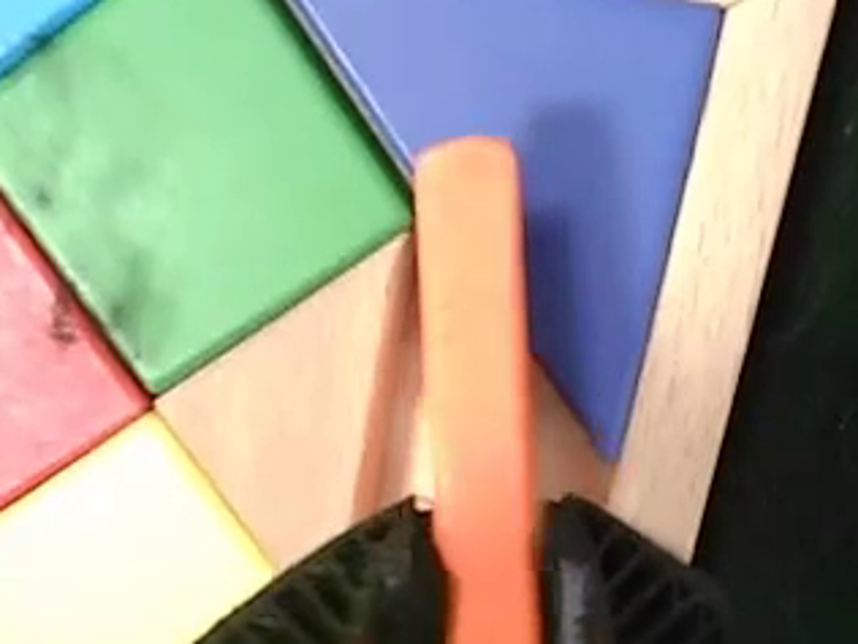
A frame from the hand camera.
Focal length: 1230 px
(1) Please check if the green square's width goes beyond 0.9 inches. Answer in JSON.
Solution: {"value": true}
(2) From where this photo was taken, how far away is the square wooden tray (inches)? Answer in JSON.
Solution: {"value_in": 5.1}
(3) Could you work out the distance between the dark blue triangle at <525, 58> and the yellow triangle at <36, 601> (inches)? Answer in JSON.
Solution: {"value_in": 3.4}
(4) Guess how far the dark blue triangle at <525, 58> is from the lens. [inches] Answer in JSON.
Solution: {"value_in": 5.0}
